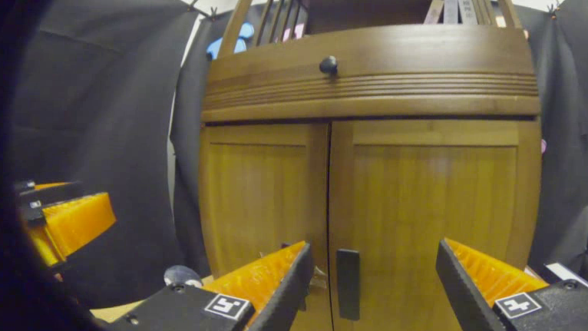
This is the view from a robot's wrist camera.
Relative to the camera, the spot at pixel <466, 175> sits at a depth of 22.9 centimetres.
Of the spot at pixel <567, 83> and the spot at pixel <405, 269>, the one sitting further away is the spot at pixel <567, 83>.
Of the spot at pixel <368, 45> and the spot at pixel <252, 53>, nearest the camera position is the spot at pixel <368, 45>.
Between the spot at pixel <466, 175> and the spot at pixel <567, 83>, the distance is 100.9 centimetres.
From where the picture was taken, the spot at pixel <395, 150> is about 27.4 centimetres away.
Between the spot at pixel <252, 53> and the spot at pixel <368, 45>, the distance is 21.5 centimetres.
